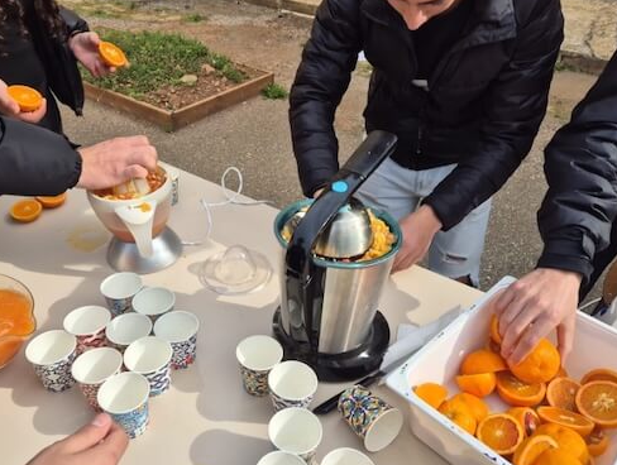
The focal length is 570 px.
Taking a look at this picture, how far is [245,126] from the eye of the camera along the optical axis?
443 centimetres

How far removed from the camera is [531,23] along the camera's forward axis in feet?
5.02

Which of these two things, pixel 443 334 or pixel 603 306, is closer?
pixel 443 334

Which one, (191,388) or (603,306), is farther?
(603,306)

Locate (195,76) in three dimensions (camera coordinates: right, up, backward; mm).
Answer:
(-973, 1337, -4923)

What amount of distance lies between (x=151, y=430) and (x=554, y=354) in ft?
2.64

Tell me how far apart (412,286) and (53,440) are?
88 cm

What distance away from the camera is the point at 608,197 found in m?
1.33

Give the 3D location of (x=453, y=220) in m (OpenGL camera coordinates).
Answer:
(0.40, 0.03, -1.61)

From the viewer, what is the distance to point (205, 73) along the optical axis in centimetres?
496

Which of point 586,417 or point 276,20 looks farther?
point 276,20

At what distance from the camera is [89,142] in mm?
4149

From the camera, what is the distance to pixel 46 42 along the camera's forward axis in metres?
2.06

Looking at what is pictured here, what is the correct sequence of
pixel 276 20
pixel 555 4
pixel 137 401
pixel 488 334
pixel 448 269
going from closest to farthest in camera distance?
pixel 137 401 → pixel 488 334 → pixel 555 4 → pixel 448 269 → pixel 276 20

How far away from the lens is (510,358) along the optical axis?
3.83ft

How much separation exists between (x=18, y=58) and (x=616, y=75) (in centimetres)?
189

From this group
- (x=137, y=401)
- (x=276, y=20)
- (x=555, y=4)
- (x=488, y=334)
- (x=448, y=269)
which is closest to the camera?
(x=137, y=401)

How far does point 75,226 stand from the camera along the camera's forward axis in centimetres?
162

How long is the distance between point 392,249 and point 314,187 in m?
0.58

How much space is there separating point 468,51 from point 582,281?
66cm

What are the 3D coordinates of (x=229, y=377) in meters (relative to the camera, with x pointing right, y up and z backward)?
(-0.17, -0.30, -1.19)

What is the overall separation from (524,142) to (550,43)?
263 millimetres

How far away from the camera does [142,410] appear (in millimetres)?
1023
